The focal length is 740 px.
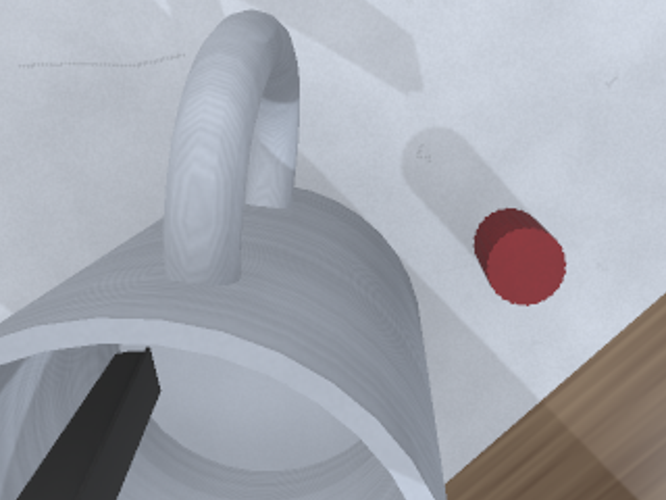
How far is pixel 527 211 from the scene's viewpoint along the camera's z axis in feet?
0.59

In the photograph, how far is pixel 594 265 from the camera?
0.600ft

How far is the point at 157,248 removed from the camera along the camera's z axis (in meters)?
0.12

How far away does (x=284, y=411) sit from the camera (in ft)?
0.64

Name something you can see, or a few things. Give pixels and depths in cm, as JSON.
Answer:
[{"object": "cap", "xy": [519, 257], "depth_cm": 15.9}]

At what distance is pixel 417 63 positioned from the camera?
175 millimetres
